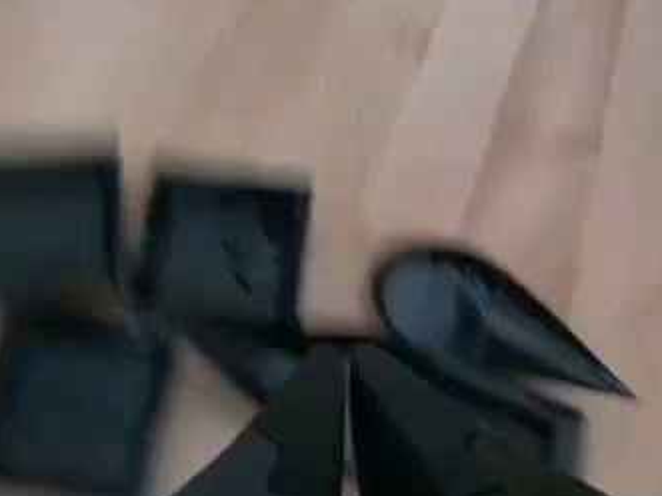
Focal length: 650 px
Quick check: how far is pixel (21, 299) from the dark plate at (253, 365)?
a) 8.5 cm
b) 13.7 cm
a
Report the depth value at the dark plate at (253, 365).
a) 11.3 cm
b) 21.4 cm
b
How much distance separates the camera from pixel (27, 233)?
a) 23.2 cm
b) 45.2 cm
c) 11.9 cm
a
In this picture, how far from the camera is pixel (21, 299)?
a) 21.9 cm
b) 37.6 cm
a
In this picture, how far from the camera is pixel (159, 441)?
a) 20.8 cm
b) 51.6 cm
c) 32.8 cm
a
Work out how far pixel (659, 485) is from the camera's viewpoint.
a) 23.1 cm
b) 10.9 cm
a
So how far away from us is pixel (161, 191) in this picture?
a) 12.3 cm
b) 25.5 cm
b
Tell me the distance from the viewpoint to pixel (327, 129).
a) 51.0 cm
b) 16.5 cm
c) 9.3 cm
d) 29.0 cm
d
